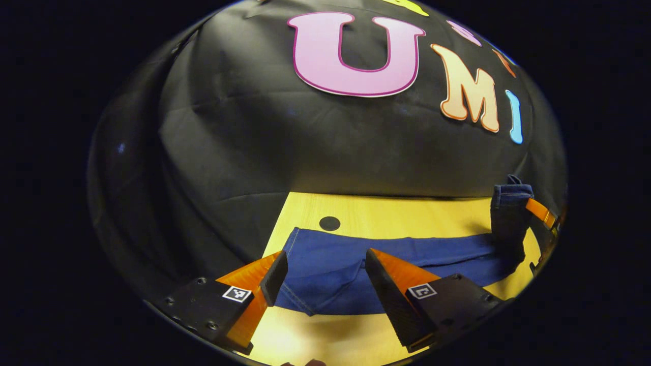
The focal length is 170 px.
Figure out whether the jeans at (346,256) or pixel (361,214) is nearer the camera.
jeans at (346,256)
How far away from the viewer does pixel (288,111) sit, in m? Just the number.
0.333
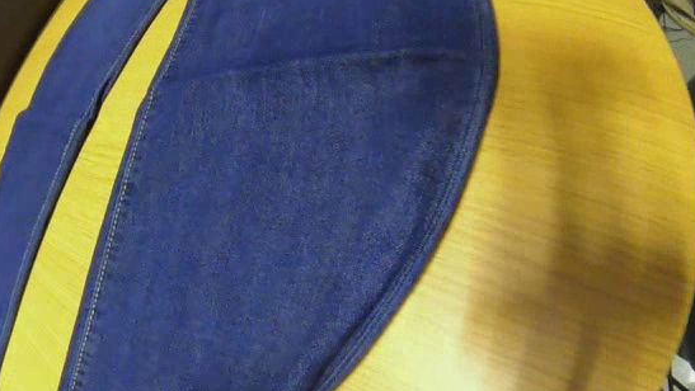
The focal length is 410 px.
Figure out whether pixel (520,283) or the blue jeans at (276,187) is nearer the camera.
pixel (520,283)
How far away from the viewer does pixel (51,241) sit, in m? Just the number.
0.237
